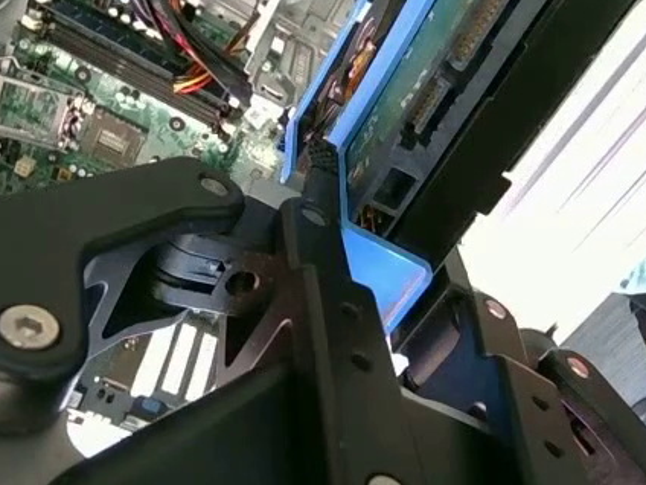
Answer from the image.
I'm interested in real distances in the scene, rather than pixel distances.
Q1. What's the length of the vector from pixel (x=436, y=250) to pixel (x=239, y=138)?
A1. Approximately 356 mm.

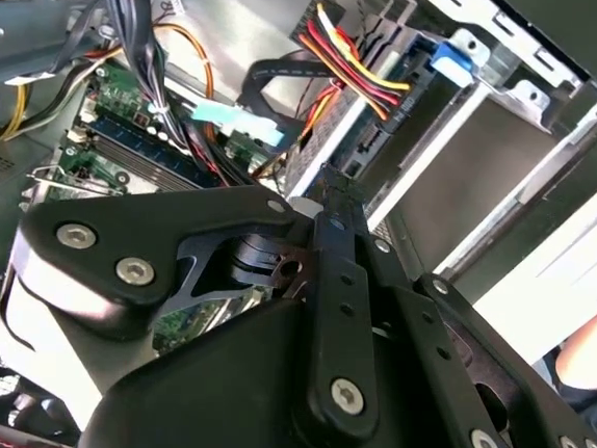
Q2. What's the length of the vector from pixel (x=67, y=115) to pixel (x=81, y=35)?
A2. Approximately 124 mm.

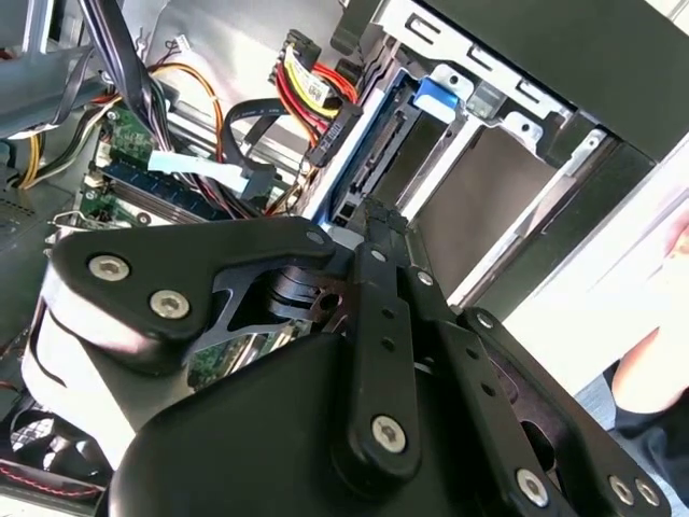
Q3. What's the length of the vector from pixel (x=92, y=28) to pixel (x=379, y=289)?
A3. Approximately 190 mm.

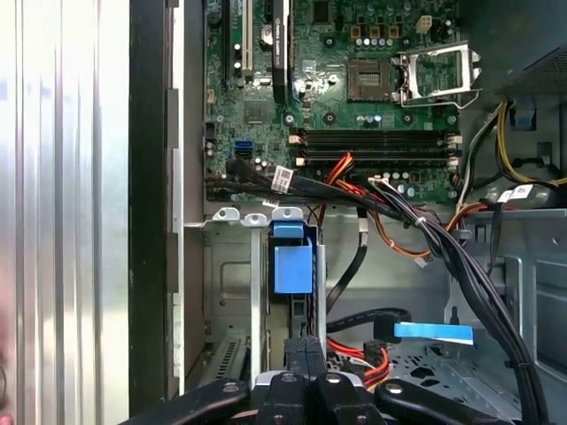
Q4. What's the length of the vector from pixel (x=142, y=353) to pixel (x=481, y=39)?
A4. Approximately 361 mm.

